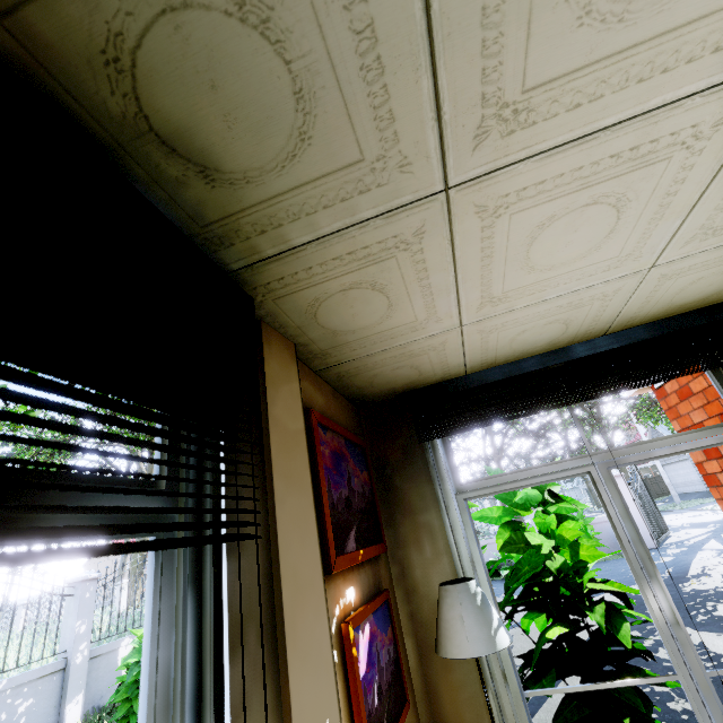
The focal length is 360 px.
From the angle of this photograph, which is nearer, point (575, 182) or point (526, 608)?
point (575, 182)

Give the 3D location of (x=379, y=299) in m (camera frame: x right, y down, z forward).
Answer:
(0.08, -0.29, 1.69)

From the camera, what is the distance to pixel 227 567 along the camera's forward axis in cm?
102

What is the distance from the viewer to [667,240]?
66.6 inches

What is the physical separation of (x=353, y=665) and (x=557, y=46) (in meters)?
2.17

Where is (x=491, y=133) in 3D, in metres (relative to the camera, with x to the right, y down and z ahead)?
(0.38, -0.66, 1.05)

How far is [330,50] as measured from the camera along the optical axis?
80 centimetres

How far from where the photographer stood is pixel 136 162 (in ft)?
3.07

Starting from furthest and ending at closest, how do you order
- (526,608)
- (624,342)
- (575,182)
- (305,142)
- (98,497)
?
(526,608)
(624,342)
(575,182)
(305,142)
(98,497)

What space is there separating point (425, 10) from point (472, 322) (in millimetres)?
1485

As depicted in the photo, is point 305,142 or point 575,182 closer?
point 305,142

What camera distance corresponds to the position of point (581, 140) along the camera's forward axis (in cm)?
113

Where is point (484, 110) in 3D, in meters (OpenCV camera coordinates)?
(0.33, -0.68, 0.98)

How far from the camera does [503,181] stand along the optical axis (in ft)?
3.97

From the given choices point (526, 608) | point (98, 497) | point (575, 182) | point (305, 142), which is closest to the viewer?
point (98, 497)

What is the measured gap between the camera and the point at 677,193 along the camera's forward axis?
56.0 inches

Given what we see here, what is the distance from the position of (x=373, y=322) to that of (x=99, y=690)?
991 cm

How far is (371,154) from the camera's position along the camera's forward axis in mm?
1036

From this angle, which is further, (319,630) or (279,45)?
(319,630)

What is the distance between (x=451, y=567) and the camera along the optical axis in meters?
2.46

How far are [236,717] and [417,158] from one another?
62.0 inches

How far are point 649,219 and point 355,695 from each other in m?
2.30

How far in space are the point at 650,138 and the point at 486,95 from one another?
2.10 feet
